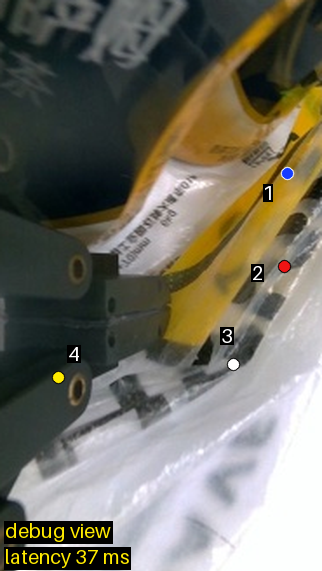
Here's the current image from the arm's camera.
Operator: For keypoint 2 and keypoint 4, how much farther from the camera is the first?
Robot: 6.2 cm
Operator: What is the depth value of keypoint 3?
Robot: 11.9 cm
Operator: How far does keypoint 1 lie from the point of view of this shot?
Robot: 14.0 cm
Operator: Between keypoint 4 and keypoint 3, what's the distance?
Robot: 6.8 cm
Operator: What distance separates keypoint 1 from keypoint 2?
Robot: 3.8 cm
